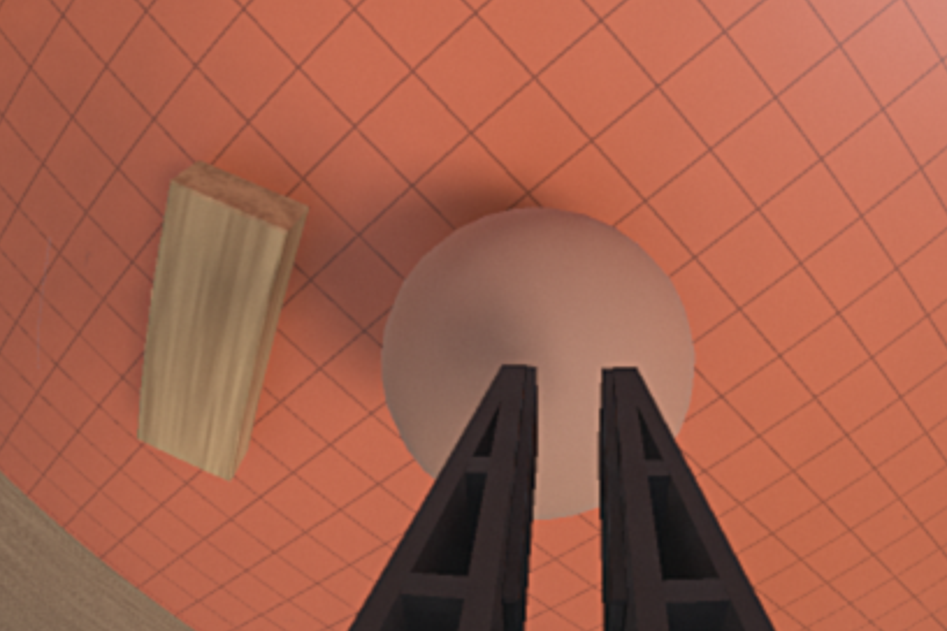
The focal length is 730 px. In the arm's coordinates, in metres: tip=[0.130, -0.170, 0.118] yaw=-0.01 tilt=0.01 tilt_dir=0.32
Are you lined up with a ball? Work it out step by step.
Ball: at (546, 318)
Going straight down, the gripper lands at: (569, 307)
Offset right in the picture ≈ -0.004 m
Offset up in the picture ≈ -0.001 m
Picture right, in the arm's axes = (cos(yaw), sin(yaw)) = (cos(-0.01), sin(-0.01)) = (1.000, -0.010)
Picture up, in the arm's axes = (-sin(yaw), cos(yaw)) = (0.010, 1.000)
Move = offset right * picture right + offset up * picture up = -0.004 * (1.000, -0.010) + (-0.001) * (0.010, 1.000) = (-0.004, -0.001) m
Target = tip + move = (0.130, -0.170) + (-0.004, -0.001) = (0.126, -0.171) m
Length of the move = sqrt((-0.004)^2 + (-0.001)^2) = 0.004 m
Lined up (within 0.02 m)? 0.004 < 0.02, so yes
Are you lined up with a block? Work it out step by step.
Block: at (214, 314)
Going straight down, the gripper lands at: (569, 307)
Offset right in the picture ≈ -0.090 m
Offset up in the picture ≈ -0.026 m
Picture right, in the arm's axes = (cos(yaw), sin(yaw)) = (cos(-0.01), sin(-0.01)) = (1.000, -0.010)
Picture up, in the arm's axes = (-sin(yaw), cos(yaw)) = (0.010, 1.000)
Move = offset right * picture right + offset up * picture up = -0.090 * (1.000, -0.010) + (-0.026) * (0.010, 1.000) = (-0.090, -0.025) m
Target = tip + move = (0.130, -0.170) + (-0.090, -0.025) = (0.040, -0.195) m
Length of the move = sqrt((-0.090)^2 + (-0.025)^2) = 0.093 m
Lined up (within 0.02 m)? 0.093 >= 0.02, so no
